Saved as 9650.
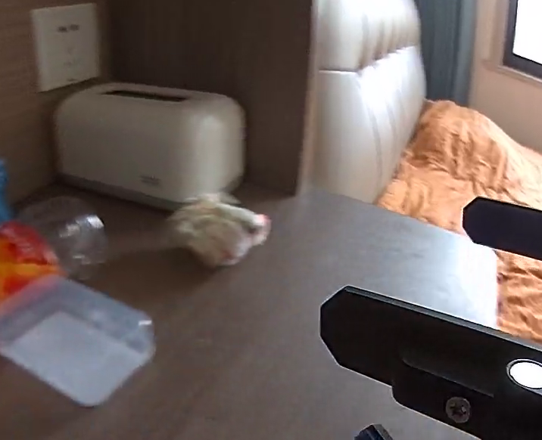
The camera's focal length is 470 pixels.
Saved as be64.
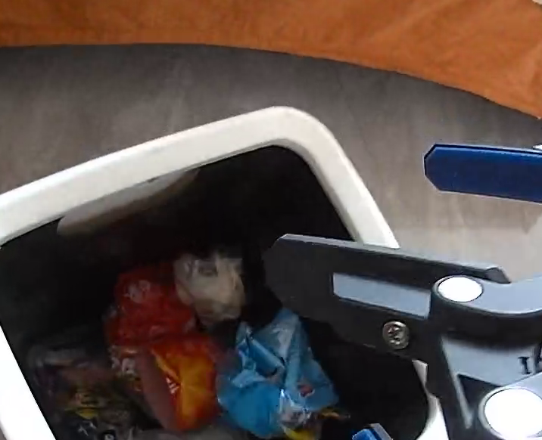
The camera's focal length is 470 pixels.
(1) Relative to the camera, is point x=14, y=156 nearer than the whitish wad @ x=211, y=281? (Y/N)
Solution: N
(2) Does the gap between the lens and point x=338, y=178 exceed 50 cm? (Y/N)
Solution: N
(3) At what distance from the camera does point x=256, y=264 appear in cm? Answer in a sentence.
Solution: Relative to the camera, point x=256, y=264 sits at a depth of 33.9 cm.
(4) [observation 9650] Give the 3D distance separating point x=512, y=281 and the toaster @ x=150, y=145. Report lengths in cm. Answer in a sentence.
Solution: As the crow flies, point x=512, y=281 to the toaster @ x=150, y=145 is 83.9 cm.
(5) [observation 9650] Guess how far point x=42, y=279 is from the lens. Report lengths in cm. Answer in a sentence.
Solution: Point x=42, y=279 appears at a camera distance of 26.3 cm.
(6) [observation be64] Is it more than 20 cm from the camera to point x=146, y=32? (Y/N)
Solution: Y
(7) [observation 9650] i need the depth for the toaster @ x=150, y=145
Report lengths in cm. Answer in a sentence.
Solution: As far as I can tell, the toaster @ x=150, y=145 is 38.0 cm from the camera.
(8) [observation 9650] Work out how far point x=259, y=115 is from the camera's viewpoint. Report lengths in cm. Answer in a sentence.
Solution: Looking through the camera, point x=259, y=115 is about 45.0 cm away.
